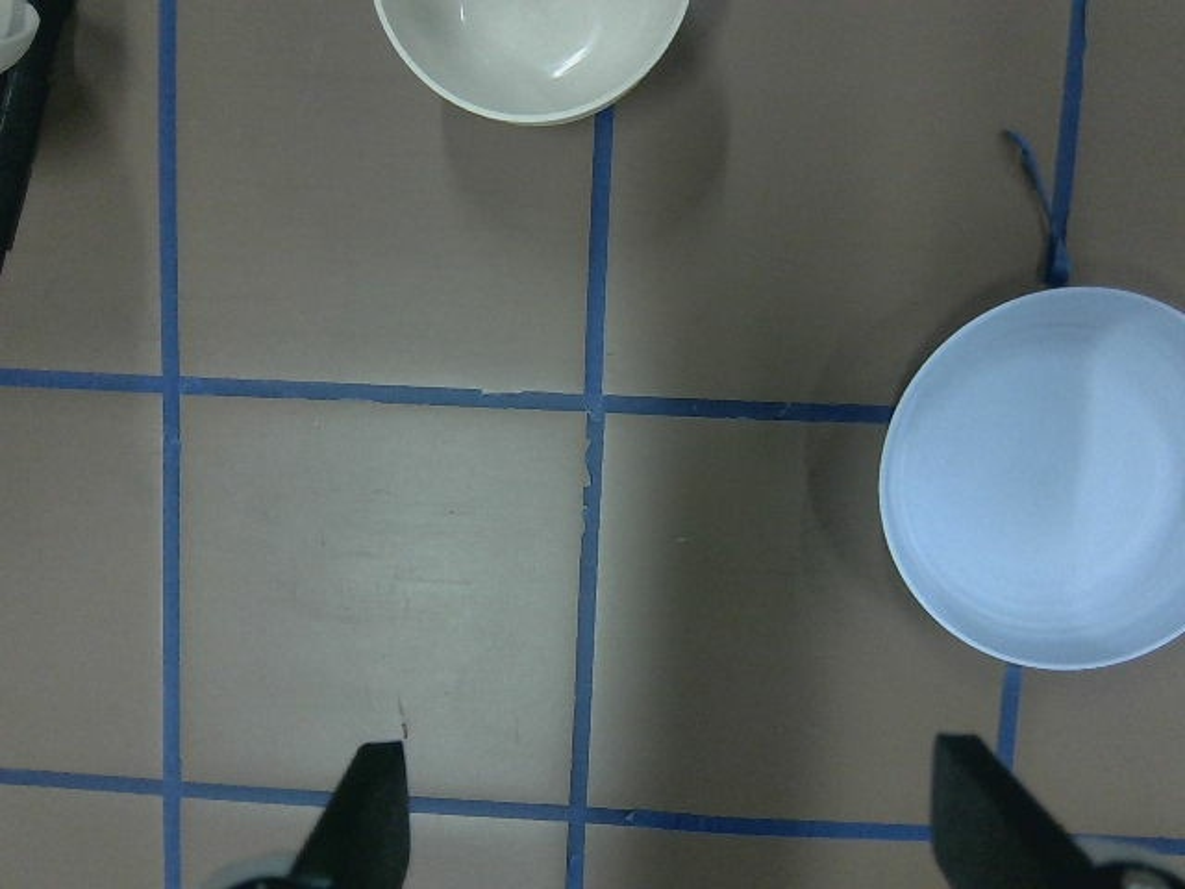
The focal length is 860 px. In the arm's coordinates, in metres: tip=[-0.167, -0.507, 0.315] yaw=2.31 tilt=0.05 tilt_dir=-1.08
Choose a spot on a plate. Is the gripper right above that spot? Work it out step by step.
Plate: pixel (1047, 482)
Where the gripper would land: (646, 495)
Offset right in the picture ≈ 0.219 m
Offset up in the picture ≈ 0.006 m
Picture right, in the arm's axes = (cos(yaw), sin(yaw)) = (cos(2.31), sin(2.31)) = (-0.674, 0.739)
Picture up, in the arm's axes = (-sin(yaw), cos(yaw)) = (-0.739, -0.674)
Move = offset right × picture right + offset up × picture up = 0.219 × (-0.674, 0.739) + 0.006 × (-0.739, -0.674) = (-0.152, 0.158) m
New position = tip + move = (-0.167, -0.507) + (-0.152, 0.158) = (-0.319, -0.349) m
Length of the move = √((-0.152)² + 0.158²) = 0.219 m
Lined up (within 0.02 m)? 0.219 ≥ 0.02, so no
